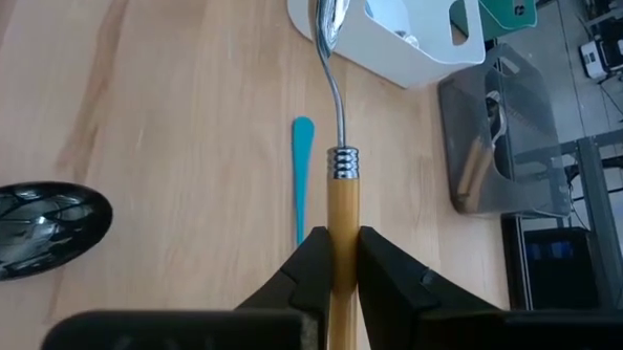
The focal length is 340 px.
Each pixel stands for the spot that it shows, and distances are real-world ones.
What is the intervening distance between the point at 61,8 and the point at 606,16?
5.500 meters

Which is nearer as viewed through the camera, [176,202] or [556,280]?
[176,202]

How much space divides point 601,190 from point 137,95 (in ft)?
9.246

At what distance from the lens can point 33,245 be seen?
0.462ft

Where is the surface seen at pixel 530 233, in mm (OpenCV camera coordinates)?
(1465, 391, 2257)

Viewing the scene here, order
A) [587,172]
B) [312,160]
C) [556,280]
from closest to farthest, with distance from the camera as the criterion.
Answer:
1. [312,160]
2. [556,280]
3. [587,172]

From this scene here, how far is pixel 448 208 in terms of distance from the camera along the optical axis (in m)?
0.394

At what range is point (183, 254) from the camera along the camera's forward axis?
0.648ft

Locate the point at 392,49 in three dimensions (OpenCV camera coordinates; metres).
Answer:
(0.074, -0.114, 0.311)

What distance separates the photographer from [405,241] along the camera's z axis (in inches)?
13.02

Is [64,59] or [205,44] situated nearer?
[64,59]

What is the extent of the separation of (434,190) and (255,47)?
0.811ft

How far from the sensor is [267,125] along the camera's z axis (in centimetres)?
25.8

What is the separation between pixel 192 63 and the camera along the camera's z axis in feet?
0.752

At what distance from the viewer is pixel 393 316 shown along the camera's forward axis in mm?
68

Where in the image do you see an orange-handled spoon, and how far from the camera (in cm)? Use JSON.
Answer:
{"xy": [342, 196], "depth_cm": 9.6}

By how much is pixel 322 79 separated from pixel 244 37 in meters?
0.078

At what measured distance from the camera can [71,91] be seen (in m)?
0.180
